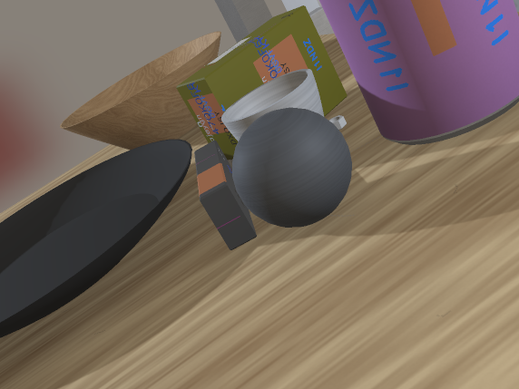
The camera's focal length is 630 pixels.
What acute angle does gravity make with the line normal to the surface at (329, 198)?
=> ~62 degrees
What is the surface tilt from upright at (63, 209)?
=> ~63 degrees
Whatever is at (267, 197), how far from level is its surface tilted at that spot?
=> ~88 degrees
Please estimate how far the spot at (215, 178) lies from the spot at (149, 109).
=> ~221 millimetres
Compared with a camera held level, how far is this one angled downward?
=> ~20 degrees
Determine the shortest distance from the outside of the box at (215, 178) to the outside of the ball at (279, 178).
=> ~5 millimetres
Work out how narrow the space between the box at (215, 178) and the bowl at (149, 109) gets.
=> ~144 millimetres
